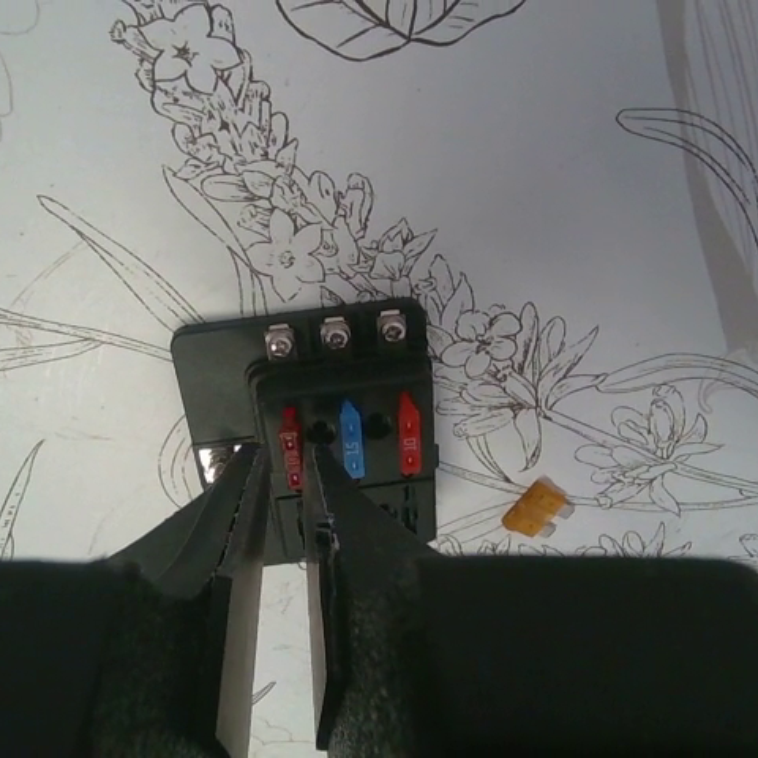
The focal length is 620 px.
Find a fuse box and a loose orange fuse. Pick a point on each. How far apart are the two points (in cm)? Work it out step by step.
Fuse box: at (329, 395), depth ≈ 16.3 cm
Loose orange fuse: at (536, 507), depth ≈ 20.1 cm
Offset in the image plane ≈ 7.9 cm
Depth offset = 20.1 - 16.3 = 3.8 cm
Distance = √(offset in the image plane² + depth offset²) = √(7.9² + 3.8²) = 8.8 cm
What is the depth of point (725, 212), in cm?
16.5
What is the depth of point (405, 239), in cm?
16.4
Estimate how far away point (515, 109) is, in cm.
15.1
